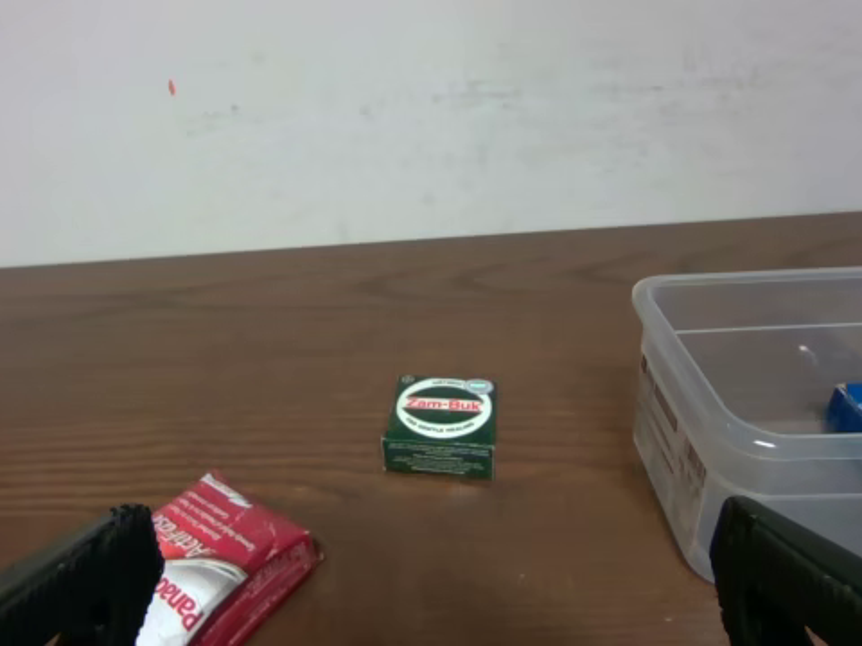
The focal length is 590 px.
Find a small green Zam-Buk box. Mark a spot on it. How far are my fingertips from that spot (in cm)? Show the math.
Where the fingertips would meet: at (416, 530), depth ≈ 9.5 cm
Small green Zam-Buk box: at (439, 440), depth ≈ 32.0 cm
Ahead = object depth - fingertip depth = 32.0 - 9.5 = 22.5 cm
Right of the fingertips ≈ 1.0 cm
Down from the fingertips ≈ 3.0 cm
Total distance = √(ahead² + right² + down²) = √(22.5² + 1.0² + 3.0²) = 22.7 cm
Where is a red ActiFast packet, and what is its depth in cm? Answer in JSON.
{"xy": [239, 553], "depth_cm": 24.9}
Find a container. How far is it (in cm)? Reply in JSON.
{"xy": [762, 338], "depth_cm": 32.5}
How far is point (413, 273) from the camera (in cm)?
55.3
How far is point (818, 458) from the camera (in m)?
0.203
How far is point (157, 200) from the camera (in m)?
0.584
